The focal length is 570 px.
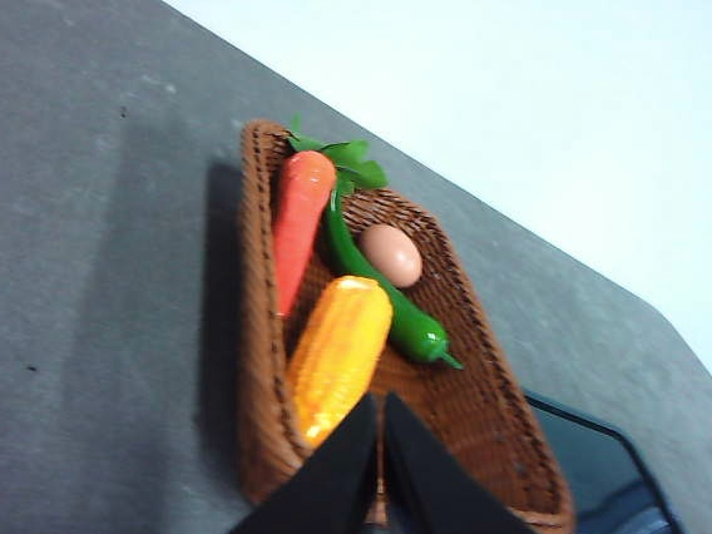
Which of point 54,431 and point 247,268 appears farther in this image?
point 247,268

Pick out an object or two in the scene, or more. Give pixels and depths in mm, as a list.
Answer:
- brown wicker basket (497,435): 349 mm
- red-orange carrot (293,227): 365 mm
- orange-yellow corn (336,357): 282 mm
- brown egg (390,253): 443 mm
- green pepper (414,330): 388 mm

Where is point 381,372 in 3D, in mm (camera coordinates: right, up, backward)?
(17, -71, -377)

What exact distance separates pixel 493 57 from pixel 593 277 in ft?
1.517

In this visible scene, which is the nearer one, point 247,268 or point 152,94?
point 247,268

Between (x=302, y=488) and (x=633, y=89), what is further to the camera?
(x=633, y=89)

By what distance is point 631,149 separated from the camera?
2.944 ft

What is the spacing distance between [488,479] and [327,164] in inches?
9.25

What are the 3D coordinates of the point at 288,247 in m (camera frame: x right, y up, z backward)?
(-0.041, 0.012, -0.354)

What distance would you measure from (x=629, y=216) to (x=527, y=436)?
77.5cm

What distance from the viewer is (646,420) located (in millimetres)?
662

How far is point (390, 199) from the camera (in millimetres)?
481

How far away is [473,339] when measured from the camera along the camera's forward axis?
0.403 meters

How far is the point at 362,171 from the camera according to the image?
0.445 meters

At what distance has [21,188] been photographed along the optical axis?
0.317 meters

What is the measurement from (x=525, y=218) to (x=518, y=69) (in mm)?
267

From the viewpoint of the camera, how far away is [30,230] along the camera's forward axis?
300mm

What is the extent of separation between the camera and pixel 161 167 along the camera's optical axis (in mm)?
415
